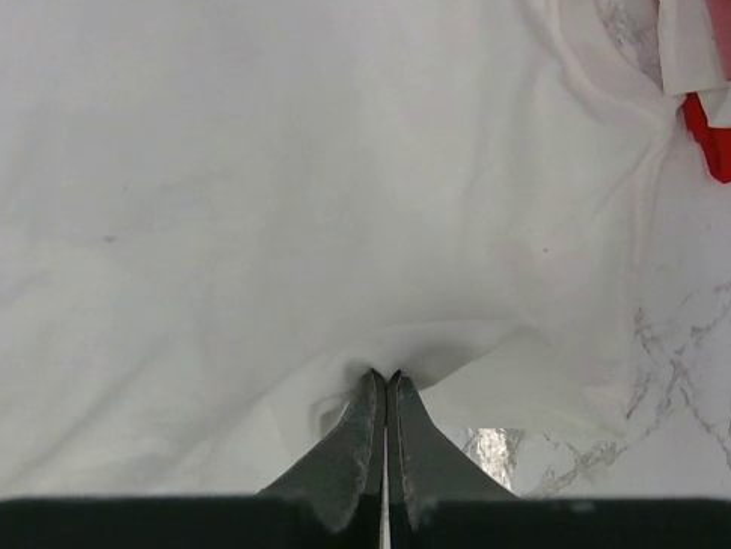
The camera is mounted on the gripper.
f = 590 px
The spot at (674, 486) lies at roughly 10.3 in from the camera.
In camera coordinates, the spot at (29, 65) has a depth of 12.6 in.
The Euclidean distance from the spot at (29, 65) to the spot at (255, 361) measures 7.7 in.
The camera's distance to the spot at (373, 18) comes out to 12.2 in.
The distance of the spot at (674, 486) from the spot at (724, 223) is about 5.1 in.
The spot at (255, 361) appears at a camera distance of 11.2 in.
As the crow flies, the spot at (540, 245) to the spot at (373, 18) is 5.7 in.
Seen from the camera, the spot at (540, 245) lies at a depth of 11.2 in.
